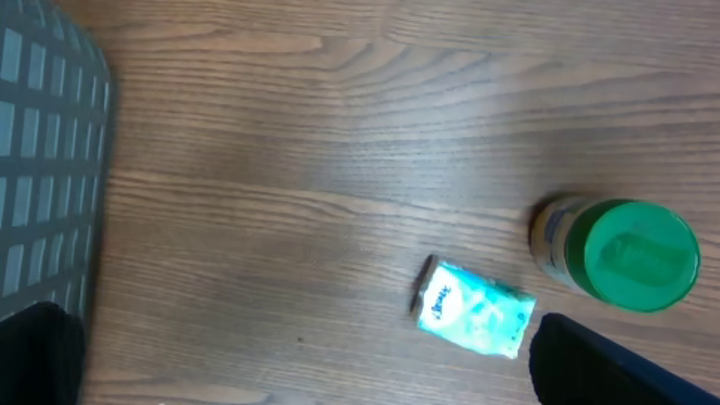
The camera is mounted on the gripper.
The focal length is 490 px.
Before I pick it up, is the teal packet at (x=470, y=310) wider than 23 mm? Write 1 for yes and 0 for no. 1
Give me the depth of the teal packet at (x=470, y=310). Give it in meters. 0.343
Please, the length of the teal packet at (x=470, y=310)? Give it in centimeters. 7.6
